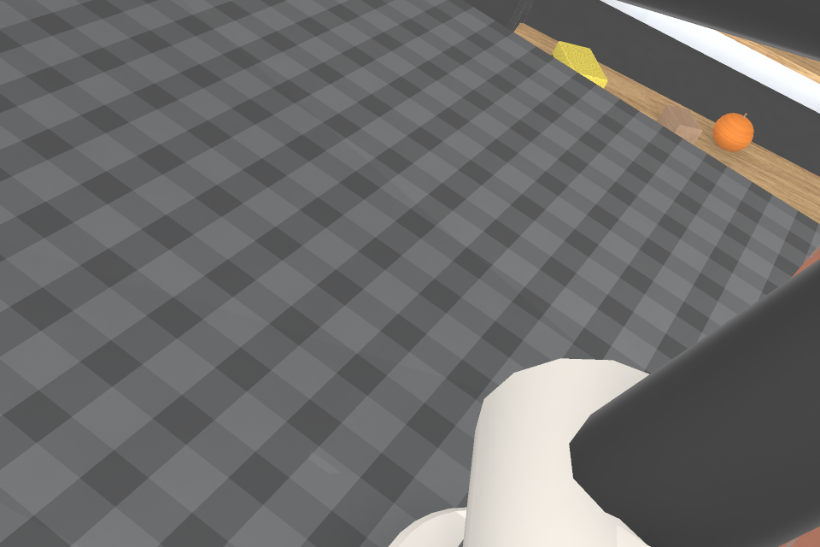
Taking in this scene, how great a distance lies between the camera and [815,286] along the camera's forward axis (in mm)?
299

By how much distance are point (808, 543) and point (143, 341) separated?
0.36m

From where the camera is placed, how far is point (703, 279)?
77.1cm

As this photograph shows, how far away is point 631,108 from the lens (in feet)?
3.11

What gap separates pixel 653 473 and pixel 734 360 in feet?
0.16

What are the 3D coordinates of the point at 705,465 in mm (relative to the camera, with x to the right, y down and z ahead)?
(97, 63, 313)

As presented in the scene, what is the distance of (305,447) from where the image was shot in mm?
513

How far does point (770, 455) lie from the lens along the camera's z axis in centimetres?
30.0

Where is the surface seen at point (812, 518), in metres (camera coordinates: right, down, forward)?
(0.131, 0.080, 0.311)

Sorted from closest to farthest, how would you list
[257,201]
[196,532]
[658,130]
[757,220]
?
[196,532] → [257,201] → [757,220] → [658,130]

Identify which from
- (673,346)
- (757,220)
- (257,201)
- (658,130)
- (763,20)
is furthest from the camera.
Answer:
(658,130)

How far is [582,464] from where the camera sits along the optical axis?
350mm

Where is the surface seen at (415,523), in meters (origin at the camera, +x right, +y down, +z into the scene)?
(0.003, 0.121, 0.463)

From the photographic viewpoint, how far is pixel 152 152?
64.2 centimetres

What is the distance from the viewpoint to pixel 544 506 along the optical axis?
1.132ft

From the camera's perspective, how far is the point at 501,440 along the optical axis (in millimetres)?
385

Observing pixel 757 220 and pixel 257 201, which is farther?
pixel 757 220

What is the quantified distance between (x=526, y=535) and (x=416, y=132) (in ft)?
1.59

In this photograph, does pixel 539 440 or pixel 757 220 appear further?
pixel 757 220

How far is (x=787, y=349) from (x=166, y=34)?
587 mm

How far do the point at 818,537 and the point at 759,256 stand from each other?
0.41 m

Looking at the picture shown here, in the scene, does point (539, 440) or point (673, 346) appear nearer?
point (539, 440)

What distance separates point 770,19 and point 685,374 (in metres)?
0.14
